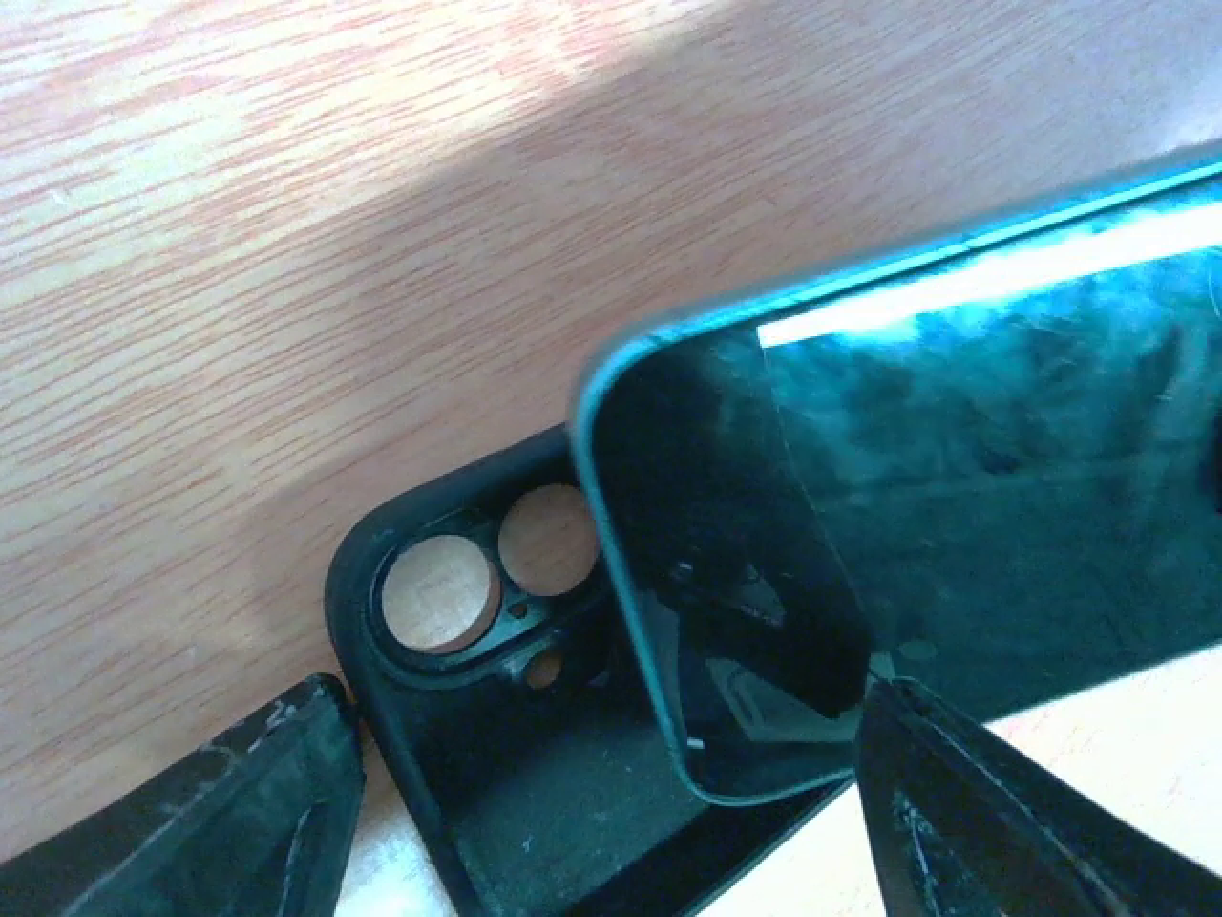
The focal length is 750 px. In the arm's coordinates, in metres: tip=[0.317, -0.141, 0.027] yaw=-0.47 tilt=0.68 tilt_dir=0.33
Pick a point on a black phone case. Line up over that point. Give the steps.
Black phone case: pixel (548, 801)
Where the gripper would land: (558, 685)
Error right in the image ~ -0.001 m
Error up in the image ~ -0.017 m
Image right, in the arm's axes = (cos(yaw), sin(yaw)) = (cos(-0.47), sin(-0.47)) = (0.892, -0.453)
Image up, in the arm's axes = (-sin(yaw), cos(yaw)) = (0.453, 0.892)
Move = error right * image right + error up * image up = -0.001 * (0.892, -0.453) + (-0.017) * (0.453, 0.892) = (-0.009, -0.015) m
Goal = tip + move = (0.317, -0.141) + (-0.009, -0.015) = (0.308, -0.156) m
Distance to move = sqrt((-0.009)**2 + (-0.015)**2) = 0.017 m
Lined up to begin with (within 0.02 m)? 0.017 < 0.02, so yes
